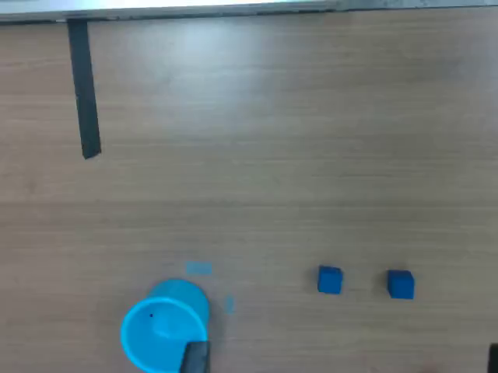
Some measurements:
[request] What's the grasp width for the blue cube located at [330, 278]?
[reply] Approx. 1.1 inches
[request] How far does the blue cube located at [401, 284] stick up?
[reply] Approx. 1.1 inches
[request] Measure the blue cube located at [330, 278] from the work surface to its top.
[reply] Approx. 1.0 inches
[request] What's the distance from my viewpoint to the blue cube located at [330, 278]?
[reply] Approx. 22.2 inches
